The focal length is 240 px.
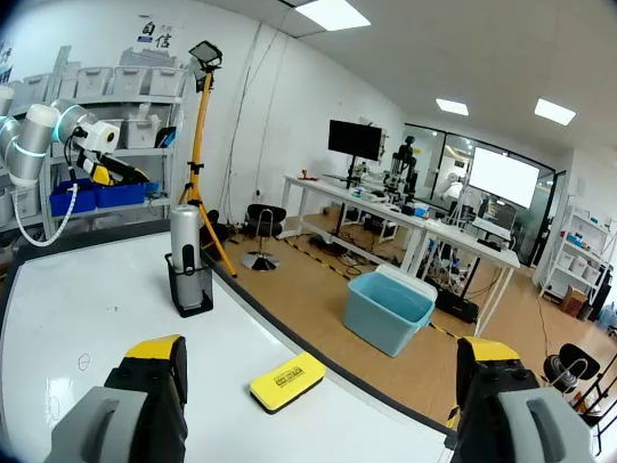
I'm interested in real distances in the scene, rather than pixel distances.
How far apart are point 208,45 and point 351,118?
3.283 meters

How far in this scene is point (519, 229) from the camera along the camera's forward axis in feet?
12.777

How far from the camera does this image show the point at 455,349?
4.527 feet

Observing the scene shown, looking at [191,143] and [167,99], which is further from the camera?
[191,143]

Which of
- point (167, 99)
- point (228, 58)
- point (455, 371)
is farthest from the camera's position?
point (228, 58)

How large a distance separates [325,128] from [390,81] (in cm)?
158.0

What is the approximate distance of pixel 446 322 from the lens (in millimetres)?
1704

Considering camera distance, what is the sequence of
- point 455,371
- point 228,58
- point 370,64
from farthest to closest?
point 370,64 > point 228,58 > point 455,371

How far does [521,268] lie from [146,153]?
5956mm

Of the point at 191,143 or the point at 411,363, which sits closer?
the point at 411,363

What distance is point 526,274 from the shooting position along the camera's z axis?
3.053 metres

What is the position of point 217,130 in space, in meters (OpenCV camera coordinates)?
(-1.022, -1.118, 2.371)

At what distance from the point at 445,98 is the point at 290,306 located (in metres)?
4.295

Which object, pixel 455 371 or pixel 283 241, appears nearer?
pixel 455 371

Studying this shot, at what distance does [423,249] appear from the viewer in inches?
69.11

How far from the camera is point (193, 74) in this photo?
5.750ft

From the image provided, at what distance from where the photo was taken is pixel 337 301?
1.848 metres

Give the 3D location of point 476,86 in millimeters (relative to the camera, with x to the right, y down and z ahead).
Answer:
(2389, -2152, 2377)

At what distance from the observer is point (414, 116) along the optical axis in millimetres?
5116

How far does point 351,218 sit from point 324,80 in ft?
7.756

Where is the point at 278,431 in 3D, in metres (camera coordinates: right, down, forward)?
(-0.041, 0.247, 0.221)

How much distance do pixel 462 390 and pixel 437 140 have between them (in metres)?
6.078

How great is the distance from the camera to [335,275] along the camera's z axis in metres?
2.251
